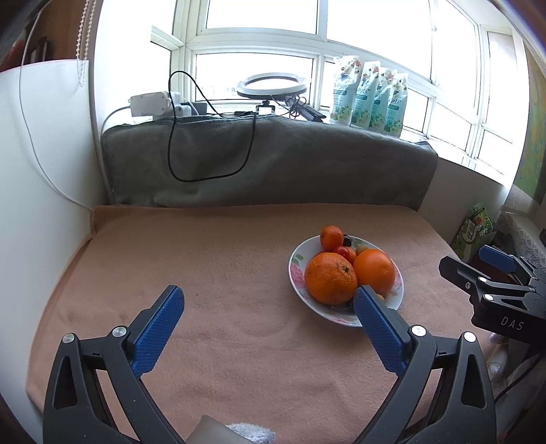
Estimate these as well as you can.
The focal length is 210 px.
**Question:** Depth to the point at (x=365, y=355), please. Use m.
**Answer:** 0.200 meters

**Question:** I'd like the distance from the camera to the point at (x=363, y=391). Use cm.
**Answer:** 16.0 centimeters

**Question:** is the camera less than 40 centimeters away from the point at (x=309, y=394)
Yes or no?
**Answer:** yes

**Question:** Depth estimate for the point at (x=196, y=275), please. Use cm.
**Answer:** 30.0 centimeters

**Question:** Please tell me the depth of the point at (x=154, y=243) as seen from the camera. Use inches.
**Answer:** 13.6 inches

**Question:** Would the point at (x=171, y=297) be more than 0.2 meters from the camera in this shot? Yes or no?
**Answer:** no

